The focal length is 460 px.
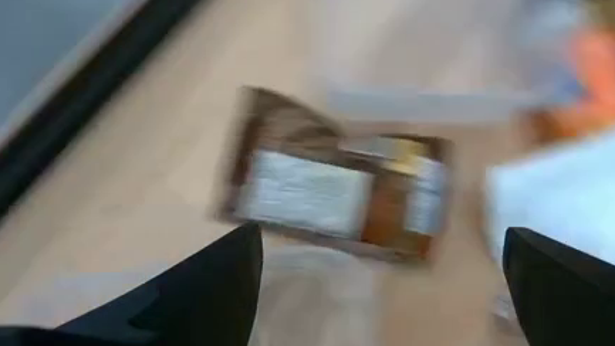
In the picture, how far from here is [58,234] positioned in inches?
10.29

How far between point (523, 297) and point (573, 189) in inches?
5.61

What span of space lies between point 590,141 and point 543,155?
0.071ft

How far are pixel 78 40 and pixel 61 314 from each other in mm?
164

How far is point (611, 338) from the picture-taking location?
0.068m

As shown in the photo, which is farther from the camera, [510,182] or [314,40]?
[314,40]

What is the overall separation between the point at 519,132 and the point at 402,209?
0.093 m

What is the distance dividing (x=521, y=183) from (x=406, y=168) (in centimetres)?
5.7

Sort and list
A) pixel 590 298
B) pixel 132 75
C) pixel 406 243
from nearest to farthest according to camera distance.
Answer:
pixel 590 298
pixel 406 243
pixel 132 75

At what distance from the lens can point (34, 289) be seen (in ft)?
0.842

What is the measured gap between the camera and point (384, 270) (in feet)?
0.846

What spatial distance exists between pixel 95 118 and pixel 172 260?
0.311 feet

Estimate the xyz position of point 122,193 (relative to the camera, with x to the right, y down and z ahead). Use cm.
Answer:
(-10.4, 1.2, 26.5)

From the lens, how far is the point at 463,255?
0.848 feet

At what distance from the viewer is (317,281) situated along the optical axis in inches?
10.11

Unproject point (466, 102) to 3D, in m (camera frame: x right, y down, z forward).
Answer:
(0.095, -0.042, 0.270)

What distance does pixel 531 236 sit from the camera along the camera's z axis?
0.096 m

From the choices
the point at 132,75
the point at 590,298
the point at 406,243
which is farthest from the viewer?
the point at 132,75

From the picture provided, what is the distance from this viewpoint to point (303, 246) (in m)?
0.260

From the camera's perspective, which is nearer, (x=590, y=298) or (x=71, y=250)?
(x=590, y=298)

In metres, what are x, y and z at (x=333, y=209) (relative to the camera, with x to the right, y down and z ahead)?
(0.014, 0.020, 0.250)

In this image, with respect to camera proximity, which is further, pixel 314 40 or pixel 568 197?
pixel 314 40

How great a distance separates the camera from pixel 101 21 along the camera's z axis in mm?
284
